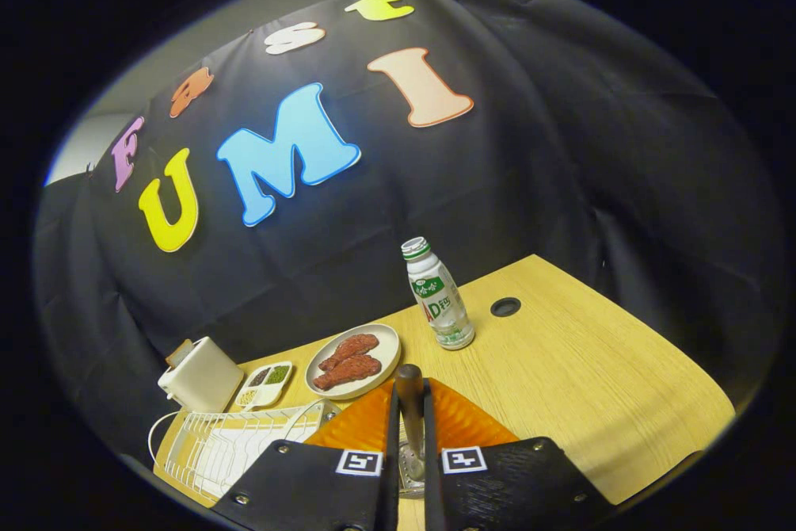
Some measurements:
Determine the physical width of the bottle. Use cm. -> 5.8
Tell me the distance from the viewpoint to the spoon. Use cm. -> 11.9
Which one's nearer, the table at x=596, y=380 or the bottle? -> table
